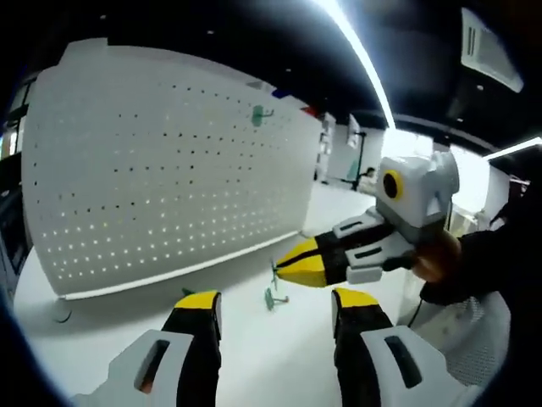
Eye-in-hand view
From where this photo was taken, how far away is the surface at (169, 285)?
10.5 inches.

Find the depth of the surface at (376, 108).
142.8 inches.

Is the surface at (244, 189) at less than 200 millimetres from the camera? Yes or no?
No.

